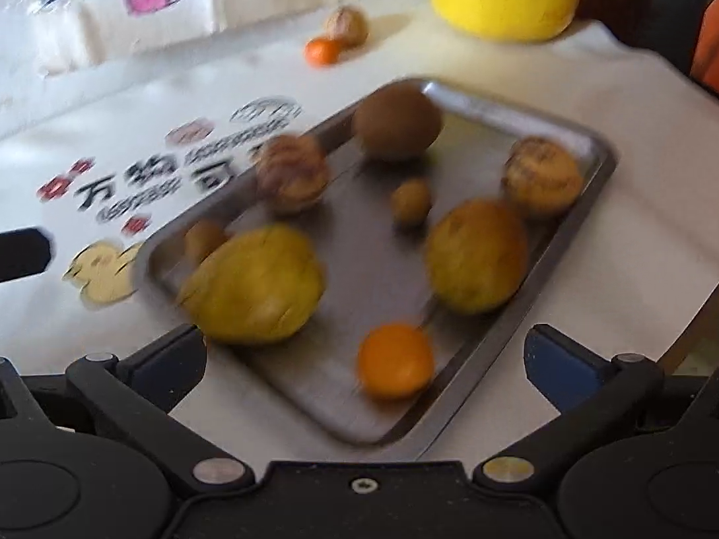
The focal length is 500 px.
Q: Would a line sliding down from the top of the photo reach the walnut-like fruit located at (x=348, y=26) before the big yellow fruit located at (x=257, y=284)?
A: yes
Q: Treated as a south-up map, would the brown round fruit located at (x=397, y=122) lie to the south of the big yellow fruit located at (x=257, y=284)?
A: yes
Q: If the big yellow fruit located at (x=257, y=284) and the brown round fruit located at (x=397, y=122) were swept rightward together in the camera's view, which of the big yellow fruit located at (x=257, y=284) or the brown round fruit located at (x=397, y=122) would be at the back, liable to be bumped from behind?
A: the big yellow fruit
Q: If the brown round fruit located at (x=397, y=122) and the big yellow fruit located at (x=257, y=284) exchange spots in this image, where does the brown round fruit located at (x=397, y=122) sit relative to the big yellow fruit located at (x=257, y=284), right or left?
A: left
